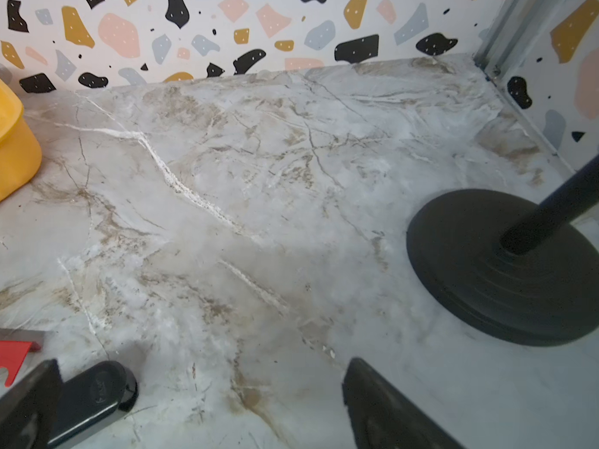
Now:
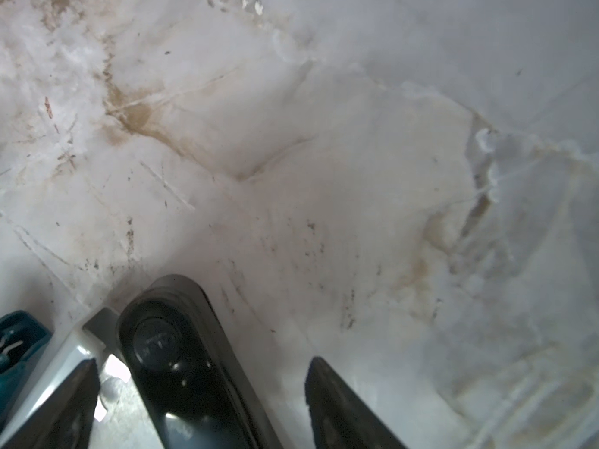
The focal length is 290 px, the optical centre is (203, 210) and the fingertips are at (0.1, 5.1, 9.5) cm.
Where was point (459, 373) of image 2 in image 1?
out of view
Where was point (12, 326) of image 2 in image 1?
out of view
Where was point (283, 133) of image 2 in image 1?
[349, 447]
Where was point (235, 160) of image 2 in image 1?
out of view
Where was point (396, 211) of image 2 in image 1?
out of view
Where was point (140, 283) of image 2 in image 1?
out of view
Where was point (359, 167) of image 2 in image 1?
out of view
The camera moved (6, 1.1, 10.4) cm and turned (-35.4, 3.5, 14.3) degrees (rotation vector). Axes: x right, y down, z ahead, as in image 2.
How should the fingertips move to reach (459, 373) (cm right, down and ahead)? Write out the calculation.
In image 1: out of view, so can't triangulate
Depth ≈ 10.7 cm
Right of the camera ≈ 9.5 cm
Down from the camera ≈ 5.6 cm
Offset = (right, down, depth) - fingertips = (9.5, 5.6, 10.7) - (0.1, 5.1, 9.5) = (9.4, 0.5, 1.2) cm
Would the fingertips close on that exact spot? no
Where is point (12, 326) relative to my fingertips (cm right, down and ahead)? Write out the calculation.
In image 1: out of view, so can't triangulate
Depth ≈ 12.8 cm
Right of the camera ≈ -8.4 cm
Down from the camera ≈ 4.8 cm
Offset = (right, down, depth) - fingertips = (-8.4, 4.8, 12.8) - (0.1, 5.1, 9.5) = (-8.5, -0.3, 3.3) cm
Would the fingertips close on that exact spot? no
